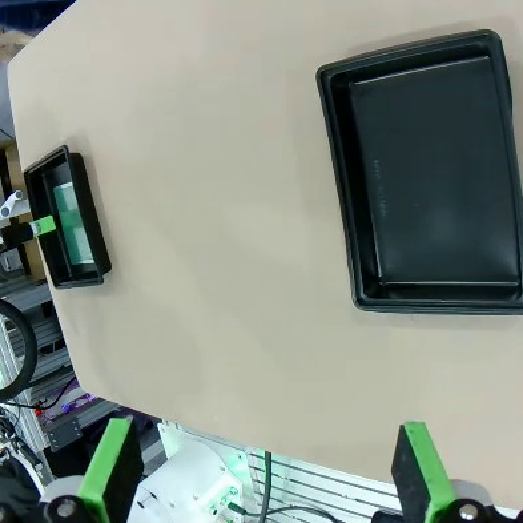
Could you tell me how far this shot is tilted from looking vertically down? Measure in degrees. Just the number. 41
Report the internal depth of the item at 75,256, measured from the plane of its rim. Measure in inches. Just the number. 1.1
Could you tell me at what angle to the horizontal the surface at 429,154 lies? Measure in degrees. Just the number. 1
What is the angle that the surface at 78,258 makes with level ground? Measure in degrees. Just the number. 3
